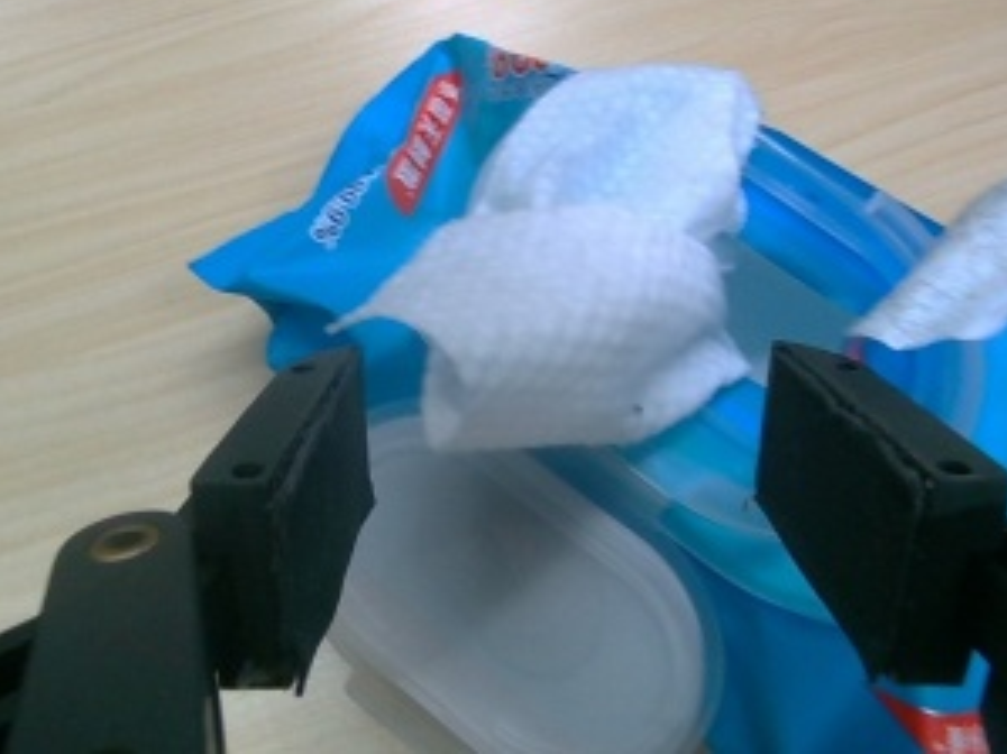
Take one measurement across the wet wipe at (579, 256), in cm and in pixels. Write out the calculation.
Actual size ≈ 5.8 cm
Edges: (486, 162), (714, 391)
Size in the image = √((714 − 486)² + (391 − 162)²) = 323 px
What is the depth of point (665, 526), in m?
0.127
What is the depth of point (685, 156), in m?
0.130
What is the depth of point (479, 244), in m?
0.115
